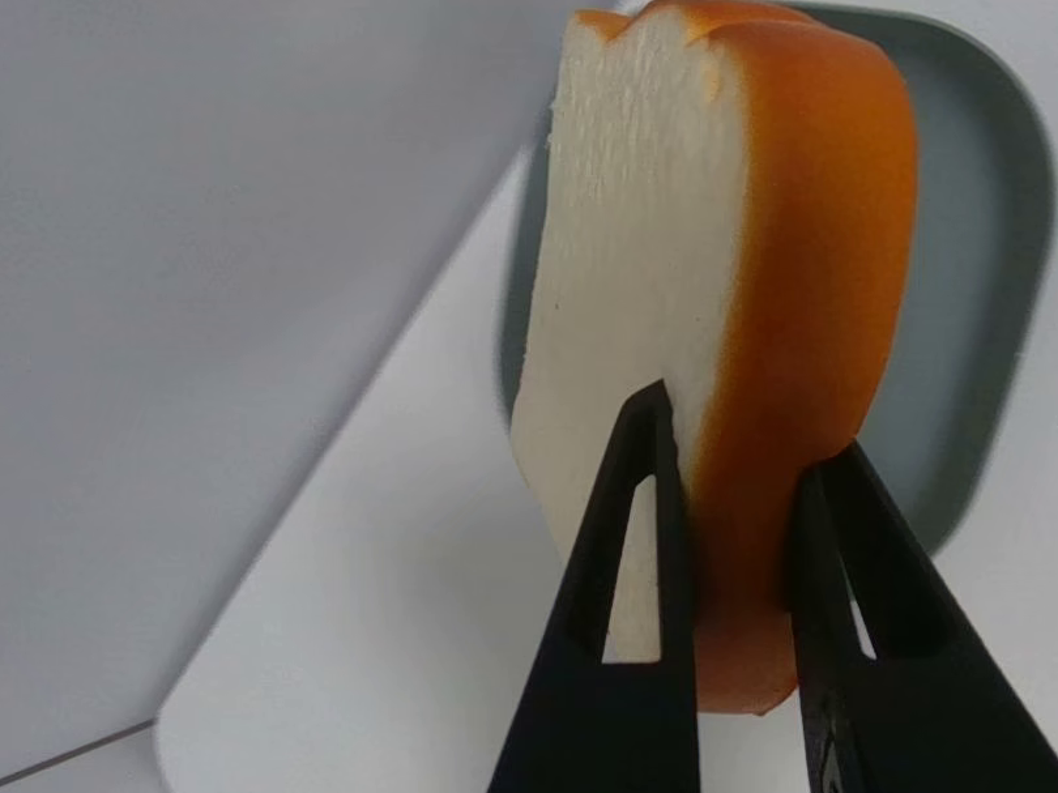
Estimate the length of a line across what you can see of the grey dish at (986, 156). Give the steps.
True span ≈ 10.8 cm
Opposite edges: (913, 16), (981, 471)
Apparent span = √((981 − 913)² + (471 − 16)²) = 460 px
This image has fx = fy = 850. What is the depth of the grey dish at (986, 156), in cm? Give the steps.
Distance = focal length × true span ÷ apparent span = 850 × 10.8 ÷ 460 = 20.0 cm
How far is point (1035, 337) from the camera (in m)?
0.192
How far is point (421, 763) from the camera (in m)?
0.314
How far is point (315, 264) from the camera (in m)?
0.277
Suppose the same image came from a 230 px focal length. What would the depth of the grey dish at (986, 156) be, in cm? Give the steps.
Distance = focal length × true span ÷ apparent span = 230 × 10.8 ÷ 460 = 5.4 cm
